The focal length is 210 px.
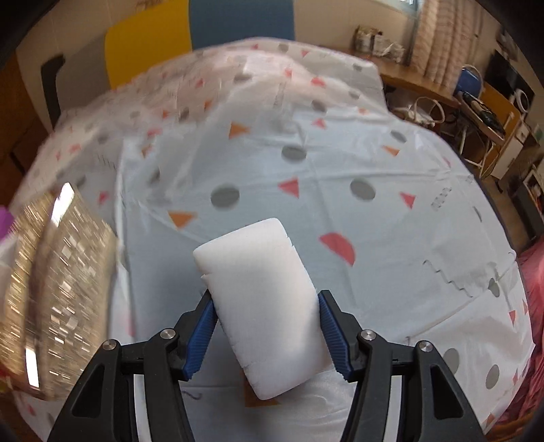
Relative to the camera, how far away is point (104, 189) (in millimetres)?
237

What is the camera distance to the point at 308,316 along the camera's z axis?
0.103m

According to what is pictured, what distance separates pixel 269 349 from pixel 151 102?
0.619 metres

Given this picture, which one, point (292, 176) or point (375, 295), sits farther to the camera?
point (292, 176)

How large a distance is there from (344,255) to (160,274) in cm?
17.3

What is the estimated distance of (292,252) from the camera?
0.387 feet

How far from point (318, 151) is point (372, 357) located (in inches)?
9.80

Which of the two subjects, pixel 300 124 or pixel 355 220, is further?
pixel 300 124

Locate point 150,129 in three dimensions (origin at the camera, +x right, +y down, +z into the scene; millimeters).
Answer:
(-214, -198, 302)

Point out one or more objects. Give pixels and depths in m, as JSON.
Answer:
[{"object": "white sponge block", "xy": [261, 292], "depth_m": 0.104}]

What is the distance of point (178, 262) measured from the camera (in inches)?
7.20

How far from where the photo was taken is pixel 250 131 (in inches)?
10.12

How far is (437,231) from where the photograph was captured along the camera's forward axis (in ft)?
0.621

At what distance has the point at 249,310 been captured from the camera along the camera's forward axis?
0.100 metres

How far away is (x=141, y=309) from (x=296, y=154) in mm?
247

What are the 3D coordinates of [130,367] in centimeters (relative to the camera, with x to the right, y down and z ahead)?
(-5.4, 5.1, 5.7)

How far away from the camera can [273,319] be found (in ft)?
0.326

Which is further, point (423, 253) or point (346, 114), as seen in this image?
point (346, 114)
